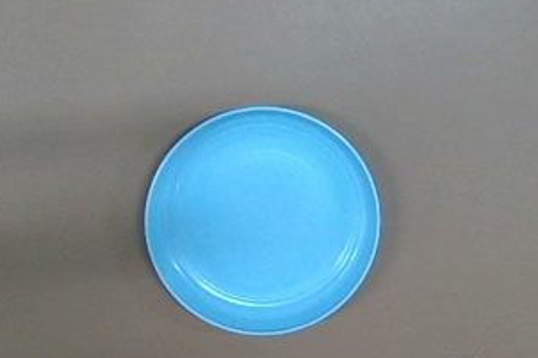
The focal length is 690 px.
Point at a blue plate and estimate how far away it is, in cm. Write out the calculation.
Position in the image: (260, 212)
Opposite edges: (145, 220), (380, 220)
Size in the image = 380 - 145 = 235 px
True size ≈ 19.8 cm
Distance from the camera = focal length · true size / size in the image = 690 · 19.8 / 235 = 58.1 cm
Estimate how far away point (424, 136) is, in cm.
59.8
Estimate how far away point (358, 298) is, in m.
0.615
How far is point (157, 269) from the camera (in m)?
0.578
